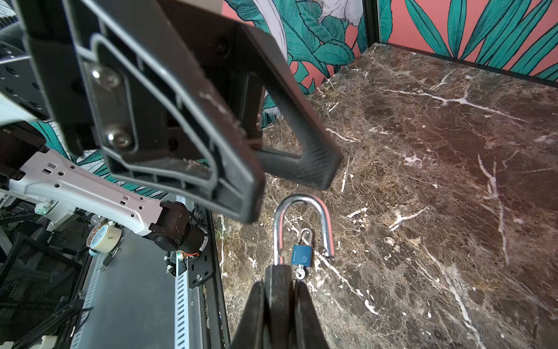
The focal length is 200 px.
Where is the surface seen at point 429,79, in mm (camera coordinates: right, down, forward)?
(362, -224, 462)

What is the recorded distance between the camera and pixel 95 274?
65.9 cm

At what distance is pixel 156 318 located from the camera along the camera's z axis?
0.46 m

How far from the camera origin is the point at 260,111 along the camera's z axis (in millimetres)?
110

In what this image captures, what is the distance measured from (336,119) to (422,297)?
0.41 m

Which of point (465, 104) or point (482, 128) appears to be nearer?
point (482, 128)

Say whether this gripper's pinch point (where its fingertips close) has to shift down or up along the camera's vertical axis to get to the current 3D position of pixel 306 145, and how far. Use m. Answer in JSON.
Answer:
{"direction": "up", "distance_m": 0.063}

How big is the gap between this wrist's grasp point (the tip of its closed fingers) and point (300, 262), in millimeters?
288

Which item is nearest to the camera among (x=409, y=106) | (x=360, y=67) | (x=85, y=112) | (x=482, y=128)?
(x=85, y=112)

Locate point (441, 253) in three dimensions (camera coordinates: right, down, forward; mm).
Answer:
(245, 101, 289)

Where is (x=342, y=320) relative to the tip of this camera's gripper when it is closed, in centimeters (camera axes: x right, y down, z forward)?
(10.3, 15.0, 20.7)

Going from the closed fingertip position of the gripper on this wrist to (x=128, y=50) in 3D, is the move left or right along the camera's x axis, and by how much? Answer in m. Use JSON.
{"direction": "left", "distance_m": 0.040}

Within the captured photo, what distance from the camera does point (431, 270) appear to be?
0.28 m

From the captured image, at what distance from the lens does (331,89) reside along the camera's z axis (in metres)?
0.62

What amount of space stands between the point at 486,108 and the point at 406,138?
137 millimetres

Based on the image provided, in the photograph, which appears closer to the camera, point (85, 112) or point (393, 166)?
point (85, 112)

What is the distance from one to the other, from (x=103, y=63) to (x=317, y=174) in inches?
3.08

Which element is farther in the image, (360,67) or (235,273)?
(360,67)

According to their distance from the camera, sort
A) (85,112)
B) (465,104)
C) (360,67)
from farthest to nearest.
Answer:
(360,67), (465,104), (85,112)

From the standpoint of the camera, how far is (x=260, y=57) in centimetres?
8.5

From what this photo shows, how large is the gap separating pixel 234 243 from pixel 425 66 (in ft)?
2.06

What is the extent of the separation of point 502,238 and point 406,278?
13.5 cm

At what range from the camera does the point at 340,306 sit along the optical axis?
12.26 inches

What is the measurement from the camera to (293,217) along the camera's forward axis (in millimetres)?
437

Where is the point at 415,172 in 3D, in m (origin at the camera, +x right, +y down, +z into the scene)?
(0.261, -0.014, 0.367)

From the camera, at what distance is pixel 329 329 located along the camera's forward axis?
0.991ft

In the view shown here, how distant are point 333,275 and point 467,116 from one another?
38.4 cm
